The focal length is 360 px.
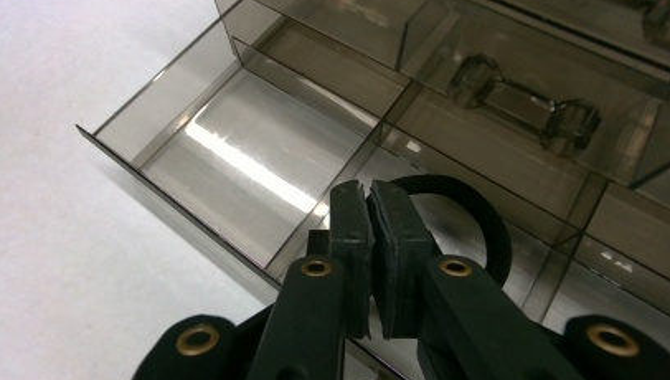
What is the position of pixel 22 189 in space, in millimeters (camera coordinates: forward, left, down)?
(141, 125, 0)

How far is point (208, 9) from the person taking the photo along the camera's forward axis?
0.183 metres

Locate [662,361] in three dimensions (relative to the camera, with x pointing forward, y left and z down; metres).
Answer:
(0.049, -0.044, 0.023)

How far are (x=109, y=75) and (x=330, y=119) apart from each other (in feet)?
0.353

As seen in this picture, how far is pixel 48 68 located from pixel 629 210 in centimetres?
25.2

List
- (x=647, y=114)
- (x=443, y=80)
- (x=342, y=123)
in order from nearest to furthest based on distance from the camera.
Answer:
(x=647, y=114) < (x=443, y=80) < (x=342, y=123)

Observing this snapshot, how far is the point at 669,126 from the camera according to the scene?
76 mm

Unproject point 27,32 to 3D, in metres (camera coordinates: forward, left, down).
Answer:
(0.181, 0.157, -0.080)

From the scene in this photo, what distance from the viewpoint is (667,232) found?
0.119 metres

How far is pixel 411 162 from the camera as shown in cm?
13.9

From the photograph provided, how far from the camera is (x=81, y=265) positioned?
128mm

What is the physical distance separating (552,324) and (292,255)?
0.287 feet

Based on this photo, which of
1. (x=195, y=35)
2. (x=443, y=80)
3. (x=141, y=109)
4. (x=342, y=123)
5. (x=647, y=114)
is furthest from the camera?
(x=195, y=35)

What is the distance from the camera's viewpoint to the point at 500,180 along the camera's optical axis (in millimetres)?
127

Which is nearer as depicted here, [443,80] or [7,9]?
[443,80]

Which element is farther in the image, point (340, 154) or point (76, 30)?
point (76, 30)

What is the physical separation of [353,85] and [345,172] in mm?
38

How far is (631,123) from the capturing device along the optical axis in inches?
3.13

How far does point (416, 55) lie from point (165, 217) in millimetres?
105

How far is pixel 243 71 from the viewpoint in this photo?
0.163m

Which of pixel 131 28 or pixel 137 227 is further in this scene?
pixel 131 28

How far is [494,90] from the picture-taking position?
8.9 cm
